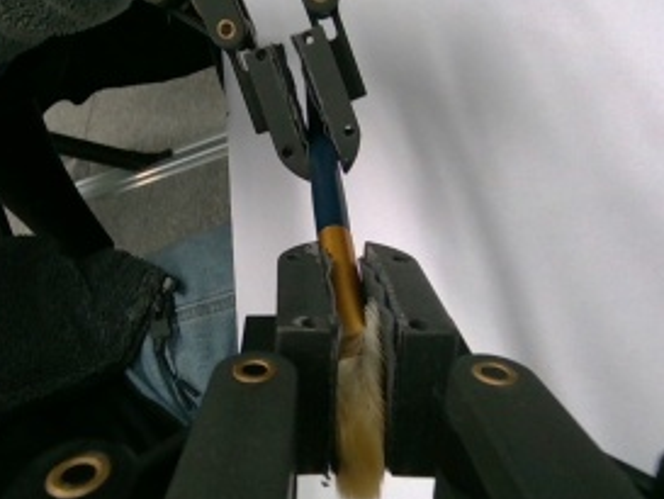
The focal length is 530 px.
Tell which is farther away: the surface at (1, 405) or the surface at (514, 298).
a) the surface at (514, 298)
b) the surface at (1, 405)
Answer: b) the surface at (1, 405)
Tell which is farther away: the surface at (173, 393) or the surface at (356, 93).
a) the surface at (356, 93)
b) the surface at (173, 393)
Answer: b) the surface at (173, 393)
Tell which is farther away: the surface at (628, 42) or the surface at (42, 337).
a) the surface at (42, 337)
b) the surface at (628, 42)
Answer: a) the surface at (42, 337)
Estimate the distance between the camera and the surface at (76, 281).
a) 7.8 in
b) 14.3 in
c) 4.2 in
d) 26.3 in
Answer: b) 14.3 in
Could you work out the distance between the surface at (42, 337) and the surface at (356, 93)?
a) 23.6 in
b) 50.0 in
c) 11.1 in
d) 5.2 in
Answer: c) 11.1 in
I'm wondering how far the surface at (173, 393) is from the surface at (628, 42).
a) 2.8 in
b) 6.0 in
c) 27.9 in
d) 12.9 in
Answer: d) 12.9 in
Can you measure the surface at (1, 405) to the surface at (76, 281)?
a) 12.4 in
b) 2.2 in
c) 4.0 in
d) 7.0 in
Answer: c) 4.0 in
